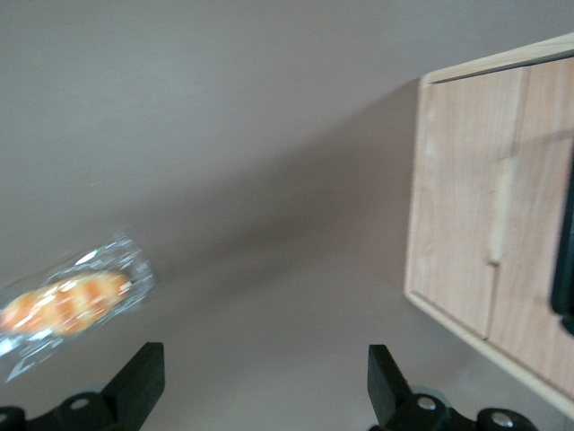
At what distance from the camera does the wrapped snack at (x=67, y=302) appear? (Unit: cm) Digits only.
42.4
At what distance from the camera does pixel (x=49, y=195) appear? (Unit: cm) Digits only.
39.6
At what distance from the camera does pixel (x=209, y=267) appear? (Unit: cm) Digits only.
47.2
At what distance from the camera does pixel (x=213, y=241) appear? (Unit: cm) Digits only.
46.6
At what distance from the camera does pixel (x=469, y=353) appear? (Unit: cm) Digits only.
66.5
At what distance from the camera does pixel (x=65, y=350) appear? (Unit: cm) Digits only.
43.9
